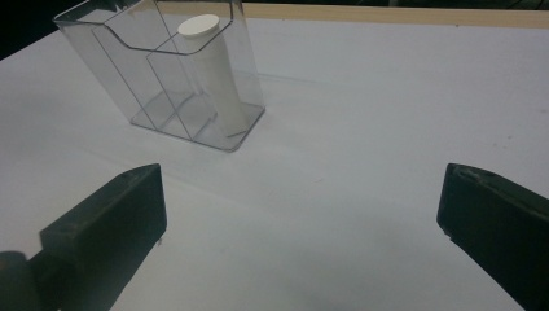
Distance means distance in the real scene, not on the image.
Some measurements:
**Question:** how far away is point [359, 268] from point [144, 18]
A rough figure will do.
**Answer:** The direct distance between point [144, 18] and point [359, 268] works out to 25cm.

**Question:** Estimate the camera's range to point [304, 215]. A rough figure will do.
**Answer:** The scene depth at point [304, 215] is 18cm.

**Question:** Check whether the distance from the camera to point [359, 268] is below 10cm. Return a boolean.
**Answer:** False

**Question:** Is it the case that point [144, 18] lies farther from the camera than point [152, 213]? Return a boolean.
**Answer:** True

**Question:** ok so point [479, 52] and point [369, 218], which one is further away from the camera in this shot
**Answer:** Comparing point [369, 218] and point [479, 52], the more distant object is point [479, 52].

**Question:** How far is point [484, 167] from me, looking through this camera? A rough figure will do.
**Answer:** Point [484, 167] has a depth from the camera of 18cm.

